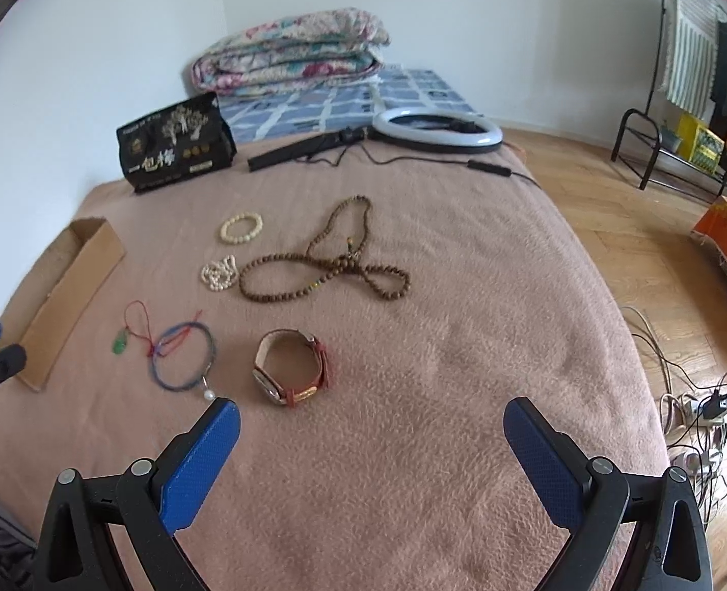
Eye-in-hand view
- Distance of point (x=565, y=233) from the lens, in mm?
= 334
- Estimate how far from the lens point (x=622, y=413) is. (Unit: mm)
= 179
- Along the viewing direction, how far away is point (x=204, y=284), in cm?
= 30.5
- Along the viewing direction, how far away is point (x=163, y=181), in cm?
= 49.4
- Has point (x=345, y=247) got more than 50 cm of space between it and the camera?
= no
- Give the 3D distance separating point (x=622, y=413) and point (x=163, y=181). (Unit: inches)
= 29.7
